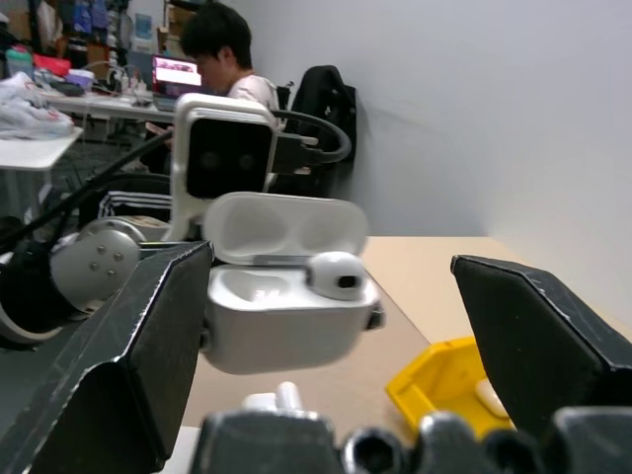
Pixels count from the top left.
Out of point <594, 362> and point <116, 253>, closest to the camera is point <594, 362>.
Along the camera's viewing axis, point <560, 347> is 6.4 cm out.
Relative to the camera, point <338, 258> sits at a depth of 13.6 cm.
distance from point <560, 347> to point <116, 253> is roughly 23.6 cm
